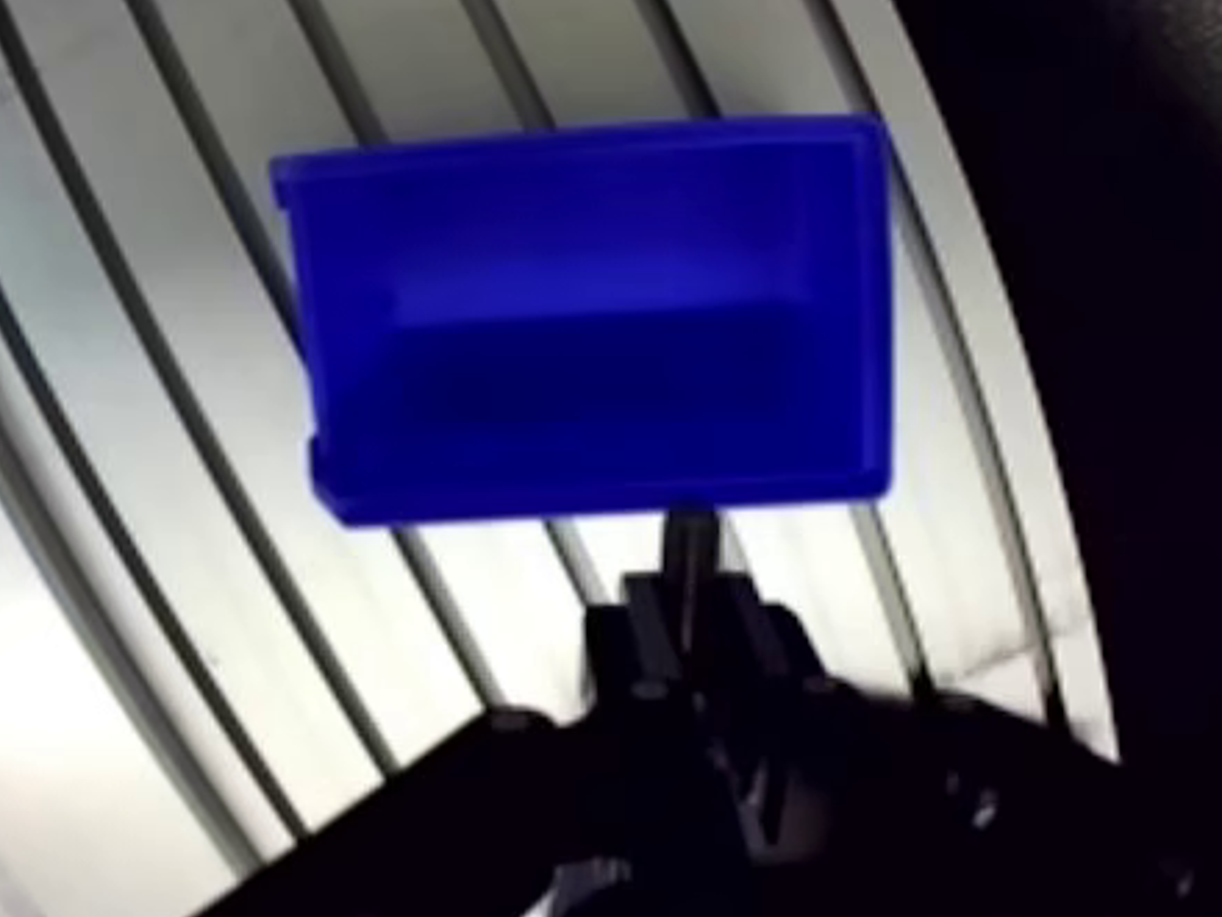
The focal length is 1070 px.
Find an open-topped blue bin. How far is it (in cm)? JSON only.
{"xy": [590, 312], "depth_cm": 33.9}
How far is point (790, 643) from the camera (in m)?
0.156
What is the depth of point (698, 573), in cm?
17.4
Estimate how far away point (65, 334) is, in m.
0.355
